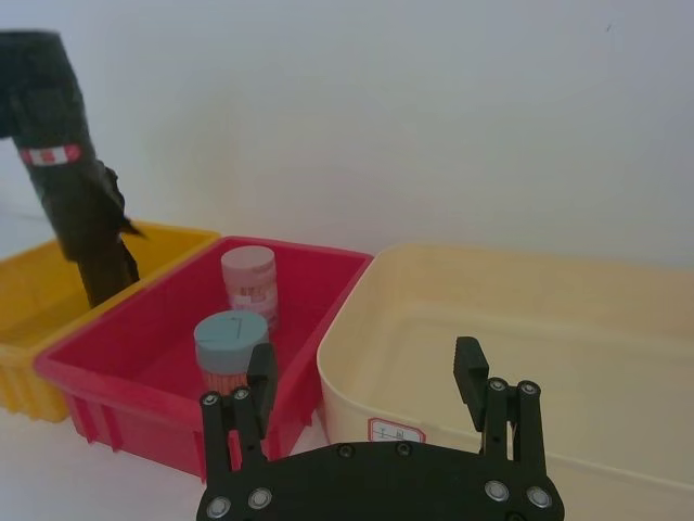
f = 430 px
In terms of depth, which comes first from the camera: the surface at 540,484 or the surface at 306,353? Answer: the surface at 540,484
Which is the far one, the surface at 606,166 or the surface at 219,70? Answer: the surface at 219,70
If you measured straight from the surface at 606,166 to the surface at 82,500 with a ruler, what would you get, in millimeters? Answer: 508 mm
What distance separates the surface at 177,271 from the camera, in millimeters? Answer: 398 mm
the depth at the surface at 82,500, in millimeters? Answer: 270 mm
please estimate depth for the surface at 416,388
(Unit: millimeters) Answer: 360 mm
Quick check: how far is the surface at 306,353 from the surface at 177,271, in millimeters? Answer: 179 mm
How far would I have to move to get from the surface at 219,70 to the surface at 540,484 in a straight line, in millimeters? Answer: 519 mm
